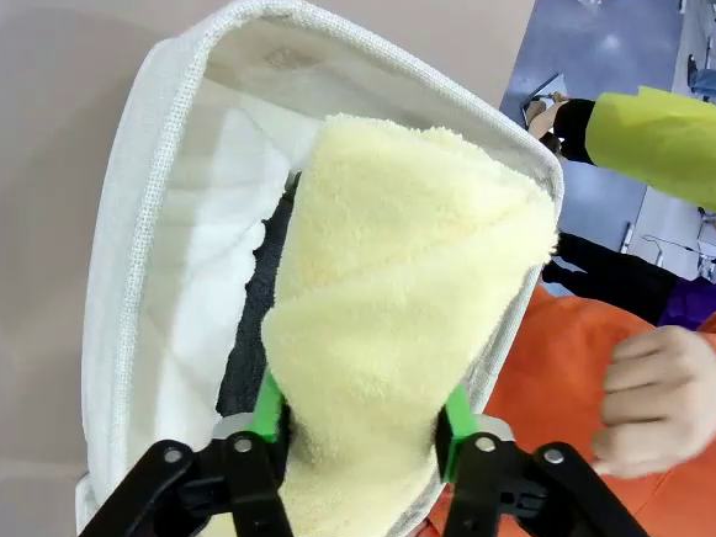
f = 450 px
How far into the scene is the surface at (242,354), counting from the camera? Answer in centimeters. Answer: Approx. 24.9 cm
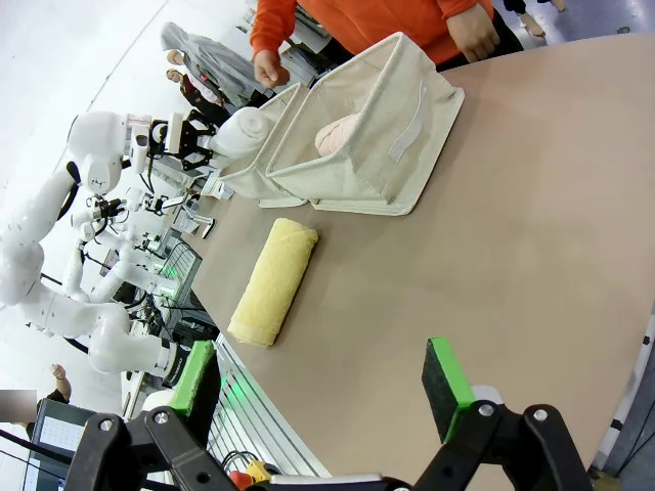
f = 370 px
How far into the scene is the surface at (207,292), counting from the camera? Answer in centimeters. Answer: Approx. 99.7 cm
